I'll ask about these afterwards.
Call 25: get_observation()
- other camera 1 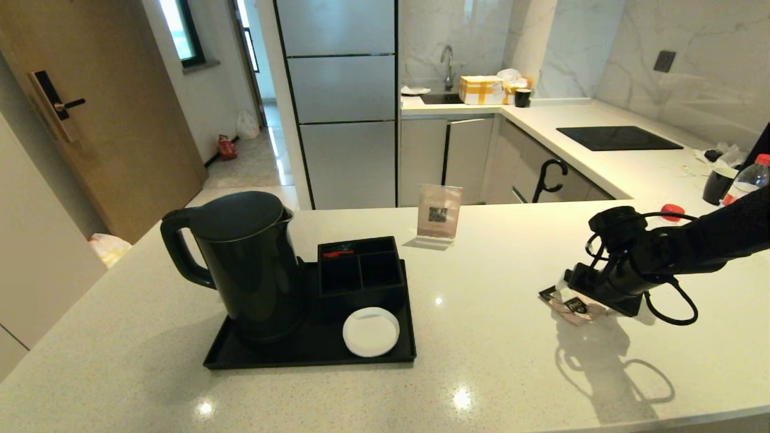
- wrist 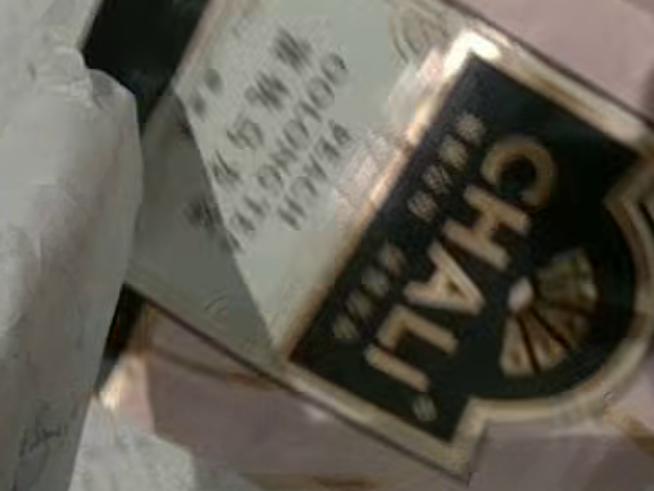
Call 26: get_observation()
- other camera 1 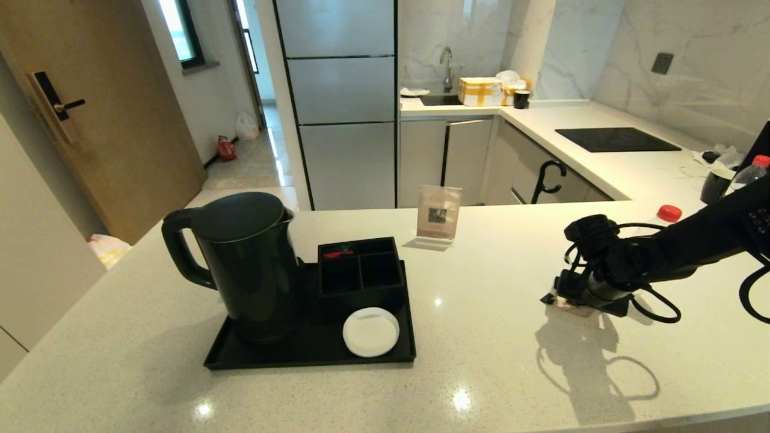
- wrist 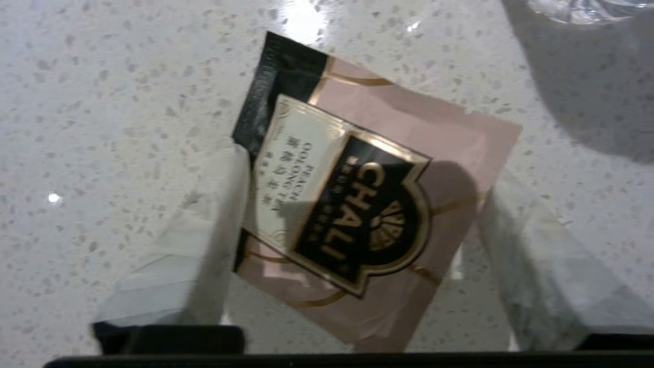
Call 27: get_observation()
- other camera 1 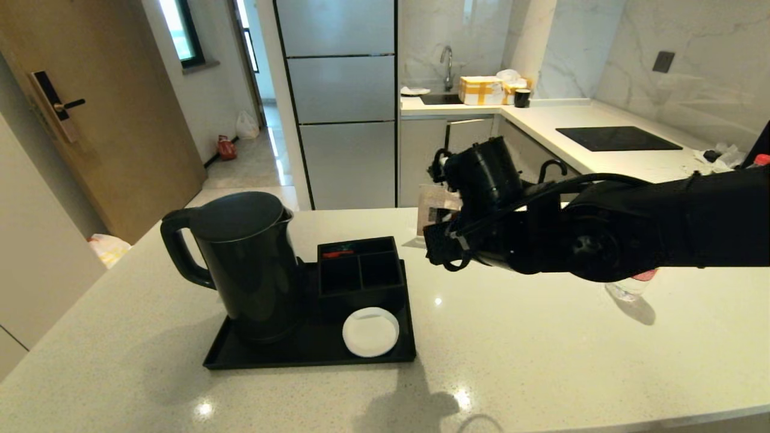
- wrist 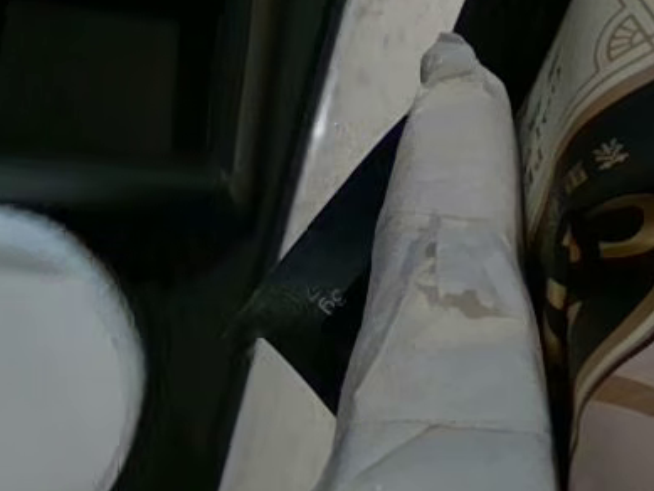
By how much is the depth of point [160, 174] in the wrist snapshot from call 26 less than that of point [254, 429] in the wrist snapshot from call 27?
18.0 cm
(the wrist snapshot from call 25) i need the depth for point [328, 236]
about 13.2 cm
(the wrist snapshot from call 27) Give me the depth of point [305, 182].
about 31.9 cm
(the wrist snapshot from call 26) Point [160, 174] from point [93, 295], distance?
about 5.1 cm
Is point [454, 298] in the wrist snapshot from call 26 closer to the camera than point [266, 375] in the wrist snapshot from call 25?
yep
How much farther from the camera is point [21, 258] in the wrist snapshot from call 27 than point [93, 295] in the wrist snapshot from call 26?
19.0 cm
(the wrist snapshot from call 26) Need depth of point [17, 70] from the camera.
about 12.6 cm
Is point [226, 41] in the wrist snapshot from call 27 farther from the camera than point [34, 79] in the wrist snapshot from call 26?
yep
